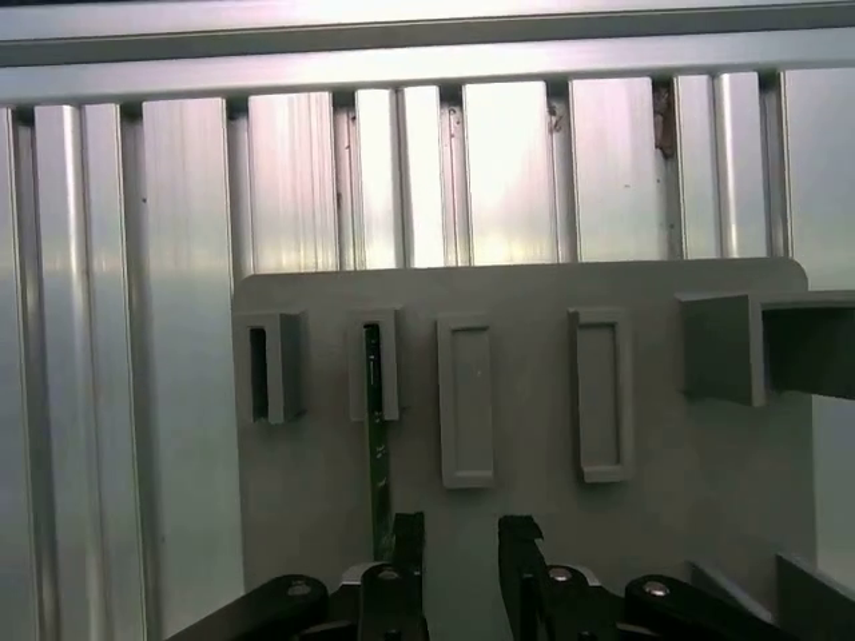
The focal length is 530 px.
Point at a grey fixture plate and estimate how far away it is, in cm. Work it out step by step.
Position in the image: (714, 490)
Edge pixels: (241, 461), (811, 441)
Size in pixels = sqrt((811 - 241)^2 + (461 - 441)^2) = 570 px
True size: about 20.6 cm
Depth = focal length * true size / size in pixels = 530 * 20.6 / 570 = 19.2 cm
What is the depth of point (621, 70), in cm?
19.5
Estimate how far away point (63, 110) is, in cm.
19.5
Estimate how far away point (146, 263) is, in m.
0.197
